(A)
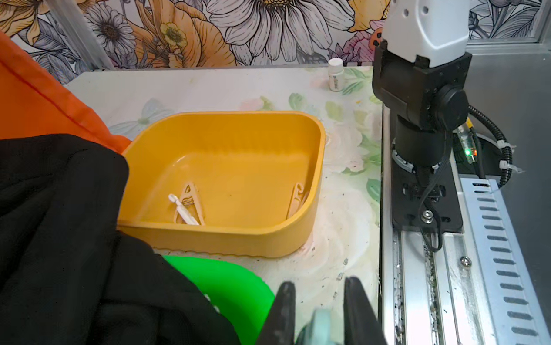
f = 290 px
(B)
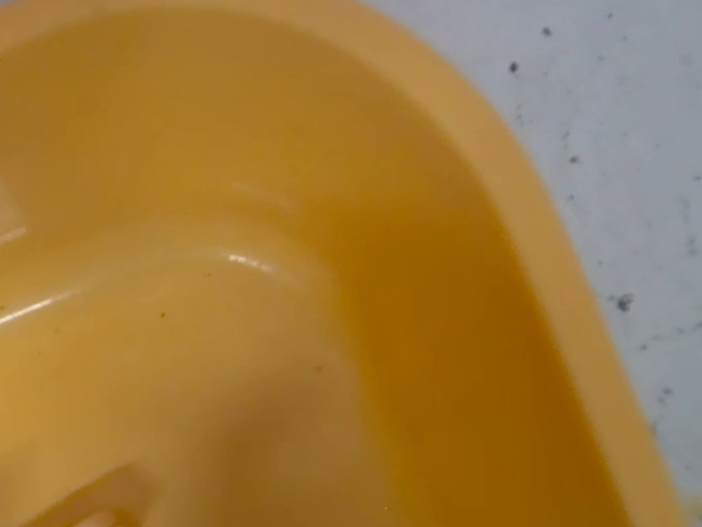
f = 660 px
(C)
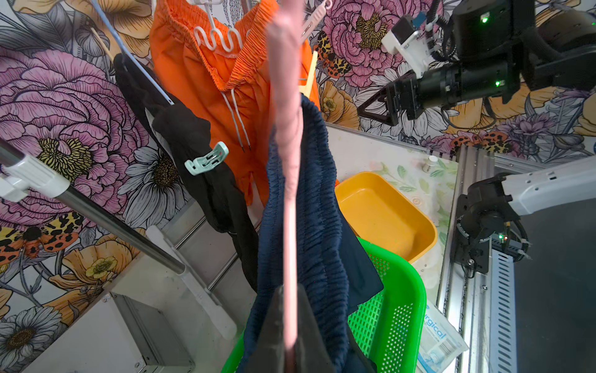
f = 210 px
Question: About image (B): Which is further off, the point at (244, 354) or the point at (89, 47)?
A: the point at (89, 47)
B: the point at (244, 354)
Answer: B

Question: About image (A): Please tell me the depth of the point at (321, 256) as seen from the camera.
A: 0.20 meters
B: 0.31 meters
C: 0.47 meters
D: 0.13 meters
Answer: B

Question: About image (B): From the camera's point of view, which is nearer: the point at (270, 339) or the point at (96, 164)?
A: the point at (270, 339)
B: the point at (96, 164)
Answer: B

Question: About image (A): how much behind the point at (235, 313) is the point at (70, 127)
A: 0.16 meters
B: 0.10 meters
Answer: A

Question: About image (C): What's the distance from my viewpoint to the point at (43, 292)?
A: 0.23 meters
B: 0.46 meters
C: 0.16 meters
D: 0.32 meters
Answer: B

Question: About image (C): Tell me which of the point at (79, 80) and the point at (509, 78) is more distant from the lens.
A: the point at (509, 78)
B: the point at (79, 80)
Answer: B

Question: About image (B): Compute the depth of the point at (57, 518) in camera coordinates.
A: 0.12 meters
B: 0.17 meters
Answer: A

